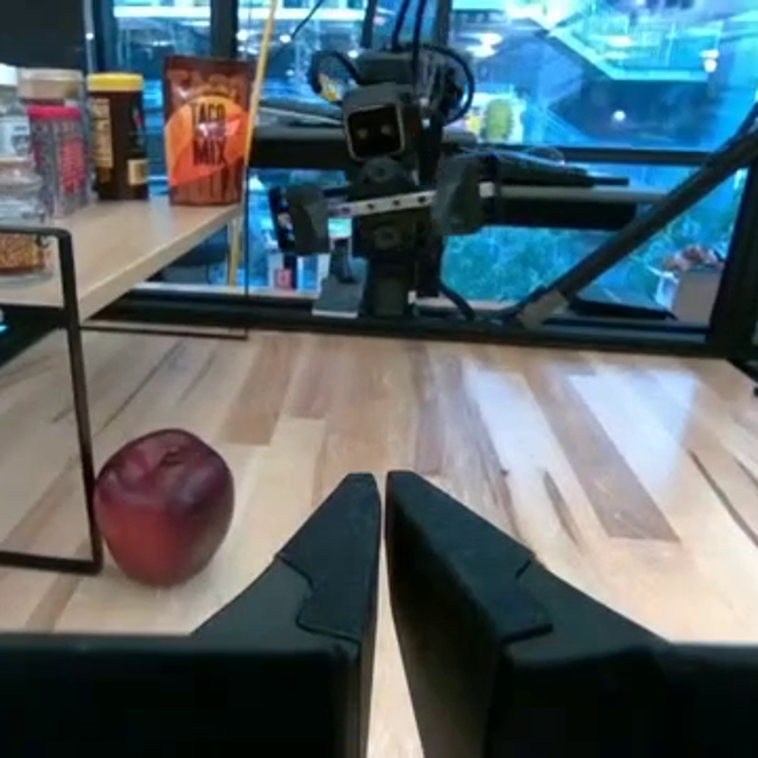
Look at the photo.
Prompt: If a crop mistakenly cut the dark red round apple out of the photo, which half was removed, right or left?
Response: left

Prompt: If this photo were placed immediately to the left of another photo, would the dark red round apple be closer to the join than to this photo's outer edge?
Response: no

